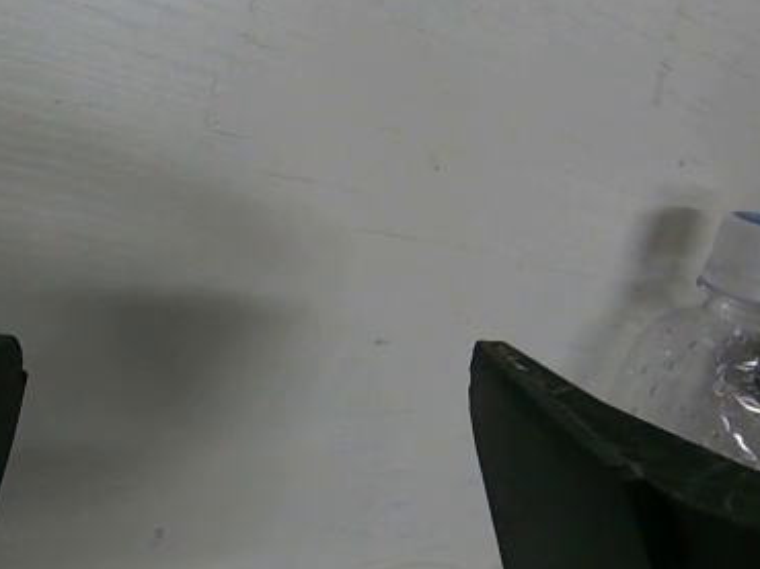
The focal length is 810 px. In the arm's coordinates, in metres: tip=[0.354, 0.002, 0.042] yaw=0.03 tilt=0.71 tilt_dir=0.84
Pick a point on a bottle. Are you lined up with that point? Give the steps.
Bottle: pixel (726, 372)
Spot straight below the gripper: (168, 291)
Offset right in the picture ≈ 0.158 m
Offset up in the picture ≈ -0.048 m
Picture right, in the arm's axes = (cos(yaw), sin(yaw)) = (cos(0.03), sin(0.03)) = (1.000, 0.030)
Picture up, in the arm's axes = (-sin(yaw), cos(yaw)) = (-0.030, 1.000)
Move = offset right · picture right + offset up · picture up = 0.158 · (1.000, 0.030) + (-0.048) · (-0.030, 1.000) = (0.159, -0.043) m
New position = tip + move = (0.354, 0.002) + (0.159, -0.043) = (0.513, -0.041) m
Distance to move = √(0.159² + (-0.043)²) = 0.165 m
Lined up (within 0.02 m)? 0.165 ≥ 0.02, so no
